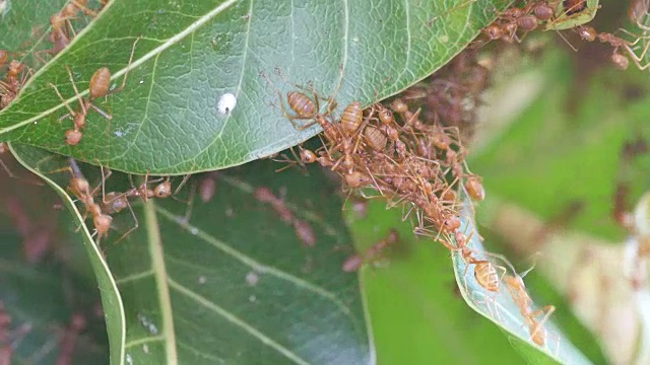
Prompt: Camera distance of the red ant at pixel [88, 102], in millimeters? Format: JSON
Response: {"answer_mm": 95}

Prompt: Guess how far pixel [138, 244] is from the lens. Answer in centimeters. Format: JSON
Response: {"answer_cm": 11.0}

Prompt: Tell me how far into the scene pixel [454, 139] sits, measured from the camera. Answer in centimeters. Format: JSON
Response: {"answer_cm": 11.6}

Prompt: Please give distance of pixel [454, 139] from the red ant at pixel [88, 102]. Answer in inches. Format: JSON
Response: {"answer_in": 1.6}

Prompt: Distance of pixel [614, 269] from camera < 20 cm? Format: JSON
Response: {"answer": true}

